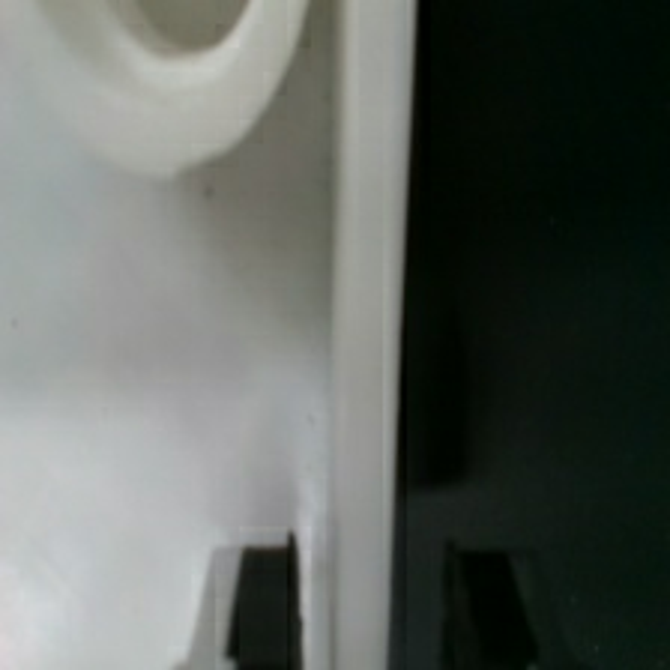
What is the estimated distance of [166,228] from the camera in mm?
86

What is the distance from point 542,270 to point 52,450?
0.328 feet

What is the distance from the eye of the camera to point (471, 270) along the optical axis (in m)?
0.097

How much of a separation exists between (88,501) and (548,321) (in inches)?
3.81

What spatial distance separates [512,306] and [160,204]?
0.231 feet

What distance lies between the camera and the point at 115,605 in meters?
0.100

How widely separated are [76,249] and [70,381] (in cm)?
1.5

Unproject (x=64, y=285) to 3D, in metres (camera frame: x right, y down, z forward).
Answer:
(-0.050, -0.004, 0.086)

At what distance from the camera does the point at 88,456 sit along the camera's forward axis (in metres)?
0.093

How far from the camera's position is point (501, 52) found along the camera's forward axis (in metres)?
0.089

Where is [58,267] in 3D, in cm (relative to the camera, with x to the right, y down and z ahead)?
(-5.1, -0.6, 8.6)

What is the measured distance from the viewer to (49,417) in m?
0.091

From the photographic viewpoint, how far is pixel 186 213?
86 millimetres

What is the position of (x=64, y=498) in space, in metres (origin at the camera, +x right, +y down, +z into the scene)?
(-0.055, 0.019, 0.094)

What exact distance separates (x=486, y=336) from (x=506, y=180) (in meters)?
0.019

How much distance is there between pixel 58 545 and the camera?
0.316ft

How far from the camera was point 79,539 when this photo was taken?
0.316ft

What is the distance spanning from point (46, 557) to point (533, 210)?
0.106 meters
